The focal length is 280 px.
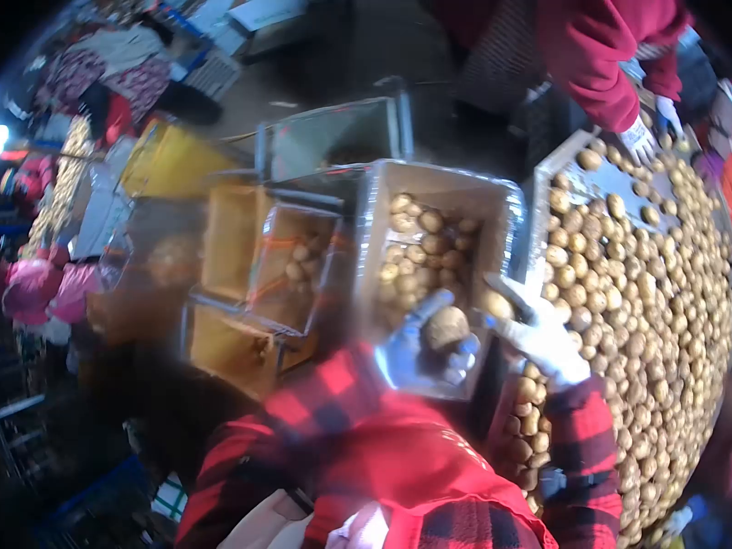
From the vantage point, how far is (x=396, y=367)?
34.0 centimetres

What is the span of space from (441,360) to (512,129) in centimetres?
113.6

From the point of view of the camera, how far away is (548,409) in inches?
10.74

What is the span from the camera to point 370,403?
32.2 cm

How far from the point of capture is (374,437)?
0.30 m

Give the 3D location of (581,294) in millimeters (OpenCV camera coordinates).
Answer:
(395, 25, 407)

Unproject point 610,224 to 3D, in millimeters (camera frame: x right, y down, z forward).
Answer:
(475, -116, 393)

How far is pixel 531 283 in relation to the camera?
417 millimetres

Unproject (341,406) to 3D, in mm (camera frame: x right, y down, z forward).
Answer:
(-31, 162, 319)

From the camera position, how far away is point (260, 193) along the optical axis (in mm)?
600

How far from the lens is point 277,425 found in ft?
0.97

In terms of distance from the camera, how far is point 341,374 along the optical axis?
33.3cm

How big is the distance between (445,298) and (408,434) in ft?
0.58

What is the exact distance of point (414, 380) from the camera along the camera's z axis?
33.7cm
